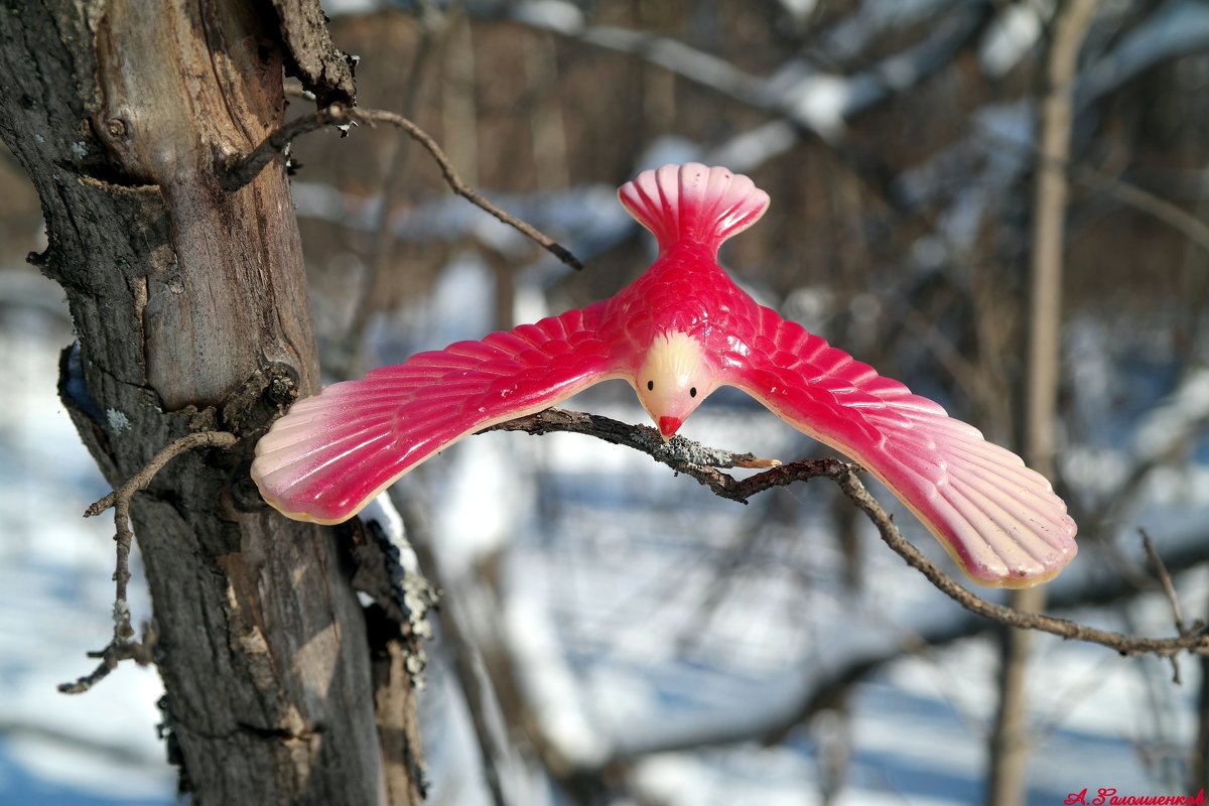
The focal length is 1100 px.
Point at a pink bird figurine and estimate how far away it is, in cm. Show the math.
Position in the image: (669, 382)
Edge pixels: (300, 400), (1044, 479)
Span in pixels = sqrt((1044 - 300)^2 + (479 - 400)^2) = 748 px
Actual span ≈ 16.2 cm
Distance from the camera = focal length * actual span / span in pixels = 1100 * 16.2 / 748 = 23.8 cm
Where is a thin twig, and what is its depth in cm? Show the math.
Position in the image: (374, 119)
Edge pixels: (272, 133), (580, 264)
Span in pixels = sqrt((580 - 272)^2 + (264 - 133)^2) = 335 px
Actual span ≈ 6.4 cm
Distance from the camera = focal length * actual span / span in pixels = 1100 * 6.4 / 335 = 21.0 cm
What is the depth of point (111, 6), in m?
0.198
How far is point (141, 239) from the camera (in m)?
0.216
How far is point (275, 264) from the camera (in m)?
0.233
